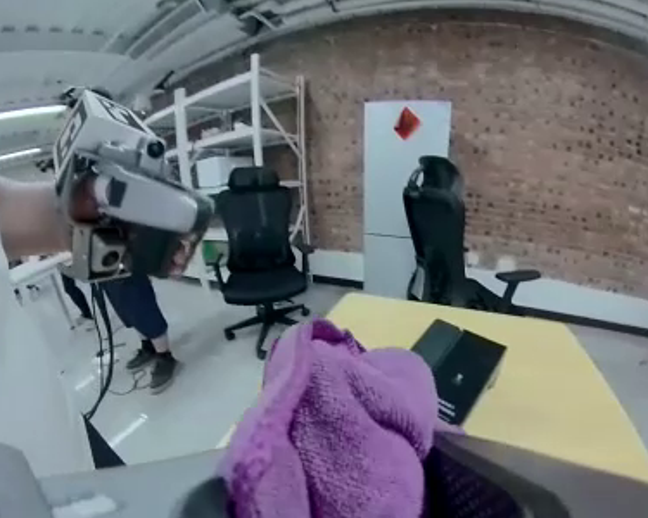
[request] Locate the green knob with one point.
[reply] I can't find the green knob in this picture.
